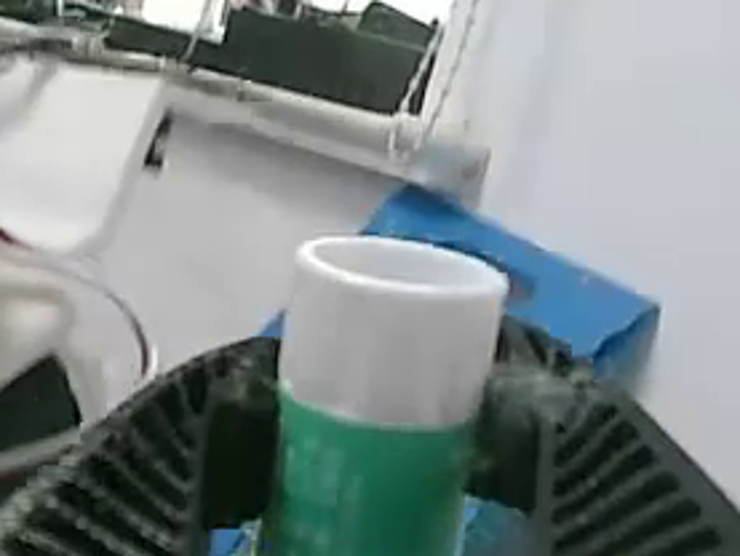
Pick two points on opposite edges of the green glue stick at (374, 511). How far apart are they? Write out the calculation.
True span ≈ 1.8 cm
Endpoints: (274, 495), (461, 526)
Span in pixels = sqrt((461 - 274)^2 + (526 - 495)^2) = 190 px
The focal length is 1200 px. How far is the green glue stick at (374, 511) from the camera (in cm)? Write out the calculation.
Depth = focal length * true span / span in pixels = 1200 * 1.8 / 190 = 11.4 cm
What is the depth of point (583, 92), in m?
0.623
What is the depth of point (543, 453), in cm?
10.6
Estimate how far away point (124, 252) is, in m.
0.871
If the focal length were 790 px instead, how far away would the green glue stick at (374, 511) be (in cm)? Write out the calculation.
Depth = focal length * true span / span in pixels = 790 * 1.8 / 190 = 7.5 cm
